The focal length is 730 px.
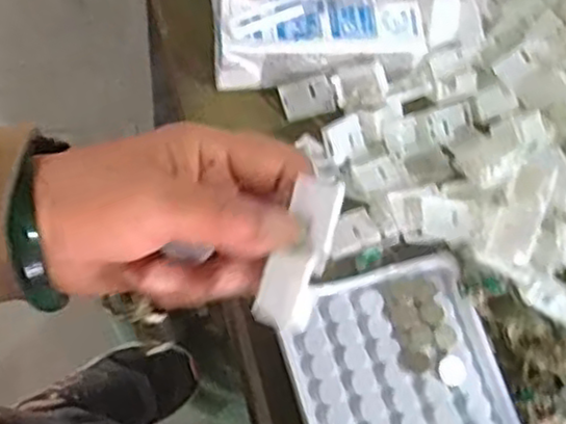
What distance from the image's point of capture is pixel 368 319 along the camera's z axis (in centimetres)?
35.5

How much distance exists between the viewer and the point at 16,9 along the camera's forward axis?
48.30 inches

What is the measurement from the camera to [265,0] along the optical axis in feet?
1.238

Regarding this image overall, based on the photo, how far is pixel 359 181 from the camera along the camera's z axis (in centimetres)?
37.6

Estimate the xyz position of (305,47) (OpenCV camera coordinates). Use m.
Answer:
(0.011, -0.084, 0.372)

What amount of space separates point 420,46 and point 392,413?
18.5 centimetres

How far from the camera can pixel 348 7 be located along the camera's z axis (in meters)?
0.377

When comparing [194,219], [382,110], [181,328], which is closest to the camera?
[194,219]

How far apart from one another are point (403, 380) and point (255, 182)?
0.127 metres

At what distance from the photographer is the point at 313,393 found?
342mm

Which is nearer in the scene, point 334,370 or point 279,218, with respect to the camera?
point 279,218

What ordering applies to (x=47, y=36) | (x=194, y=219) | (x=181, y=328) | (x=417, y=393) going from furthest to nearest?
1. (x=47, y=36)
2. (x=181, y=328)
3. (x=417, y=393)
4. (x=194, y=219)

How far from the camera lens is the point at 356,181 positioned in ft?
1.234

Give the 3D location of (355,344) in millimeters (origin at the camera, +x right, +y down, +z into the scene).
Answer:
(33, 62, 351)

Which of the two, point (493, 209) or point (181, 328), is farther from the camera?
point (181, 328)

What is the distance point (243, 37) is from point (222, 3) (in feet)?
0.068

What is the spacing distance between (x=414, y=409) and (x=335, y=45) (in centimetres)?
18.1

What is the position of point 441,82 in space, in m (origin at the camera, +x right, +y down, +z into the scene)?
(0.084, -0.070, 0.399)

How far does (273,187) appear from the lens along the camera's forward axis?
28.4cm

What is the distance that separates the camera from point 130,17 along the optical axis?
126.4 cm

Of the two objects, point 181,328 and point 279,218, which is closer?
point 279,218

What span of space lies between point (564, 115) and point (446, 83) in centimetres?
6.2
